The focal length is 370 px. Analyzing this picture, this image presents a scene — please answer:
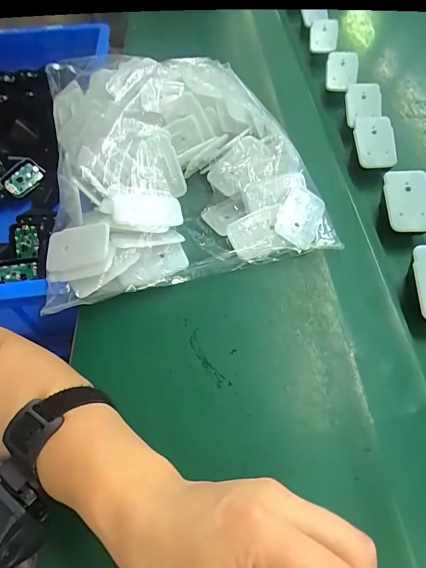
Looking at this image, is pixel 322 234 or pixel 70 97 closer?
pixel 322 234

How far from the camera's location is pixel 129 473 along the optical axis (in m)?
0.199

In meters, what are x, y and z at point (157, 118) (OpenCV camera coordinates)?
(-0.060, -0.180, 0.398)

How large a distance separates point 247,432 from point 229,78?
343 mm

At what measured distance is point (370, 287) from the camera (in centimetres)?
33.4

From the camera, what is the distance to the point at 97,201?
377 mm

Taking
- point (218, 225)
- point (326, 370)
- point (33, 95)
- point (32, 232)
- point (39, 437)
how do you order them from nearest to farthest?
point (39, 437) → point (326, 370) → point (218, 225) → point (32, 232) → point (33, 95)

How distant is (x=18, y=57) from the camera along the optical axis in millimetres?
620

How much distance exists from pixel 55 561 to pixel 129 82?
1.473 ft

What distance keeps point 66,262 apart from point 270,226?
0.657 ft

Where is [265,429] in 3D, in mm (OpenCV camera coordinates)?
(42, 115, 291)

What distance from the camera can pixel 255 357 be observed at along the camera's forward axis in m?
0.317

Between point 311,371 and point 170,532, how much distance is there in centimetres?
17.7

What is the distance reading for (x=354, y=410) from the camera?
28.2 centimetres

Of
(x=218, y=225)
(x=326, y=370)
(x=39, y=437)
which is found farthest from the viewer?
(x=218, y=225)

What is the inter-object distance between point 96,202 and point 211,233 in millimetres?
123

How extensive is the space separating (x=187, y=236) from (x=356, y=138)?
225 millimetres

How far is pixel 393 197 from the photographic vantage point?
1.192 feet

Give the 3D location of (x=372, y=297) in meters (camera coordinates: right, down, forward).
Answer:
(0.144, 0.013, 0.330)

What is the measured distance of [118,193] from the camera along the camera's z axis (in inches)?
14.34

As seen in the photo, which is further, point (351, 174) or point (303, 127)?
point (303, 127)

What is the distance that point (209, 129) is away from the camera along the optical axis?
0.419 metres

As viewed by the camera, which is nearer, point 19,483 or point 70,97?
point 19,483
